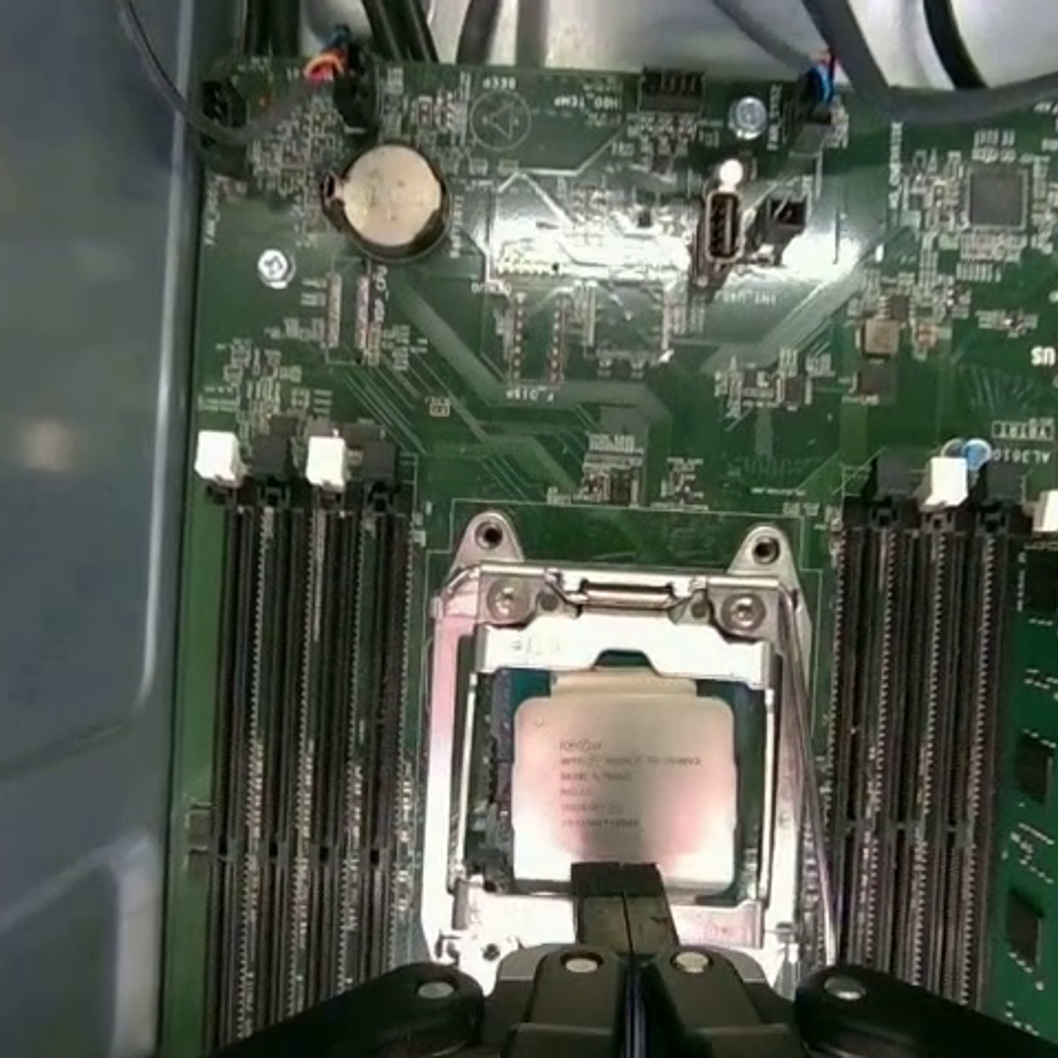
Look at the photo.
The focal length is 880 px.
range to the green board at column 594, row 331 (millimetres):
178
distance from camera to the round coin battery at column 389, row 199 (millimetres):
172
true width of the round coin battery at column 389, row 199 (millimetres):
23
the cpu at column 627, row 781 camera range (millimetres):
170
